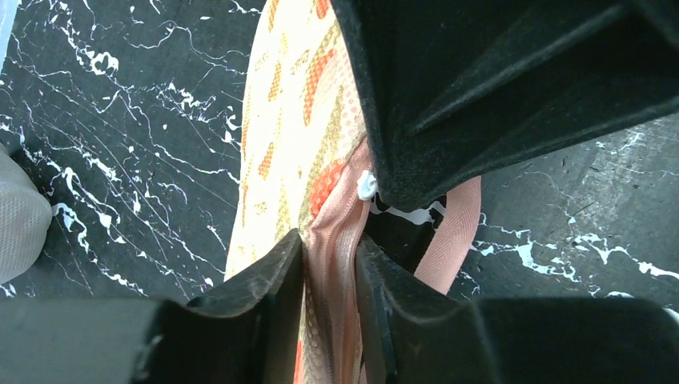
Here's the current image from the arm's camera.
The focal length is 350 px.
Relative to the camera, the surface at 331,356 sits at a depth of one hundred thirty-three millimetres.
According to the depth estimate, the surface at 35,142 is three hundred ninety-four millimetres from the camera.
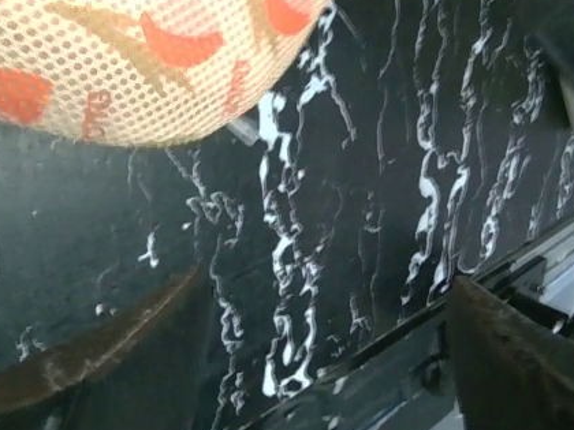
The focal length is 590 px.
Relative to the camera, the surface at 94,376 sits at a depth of eighty-two millimetres.
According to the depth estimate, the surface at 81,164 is two hundred twenty-five millimetres from the camera.
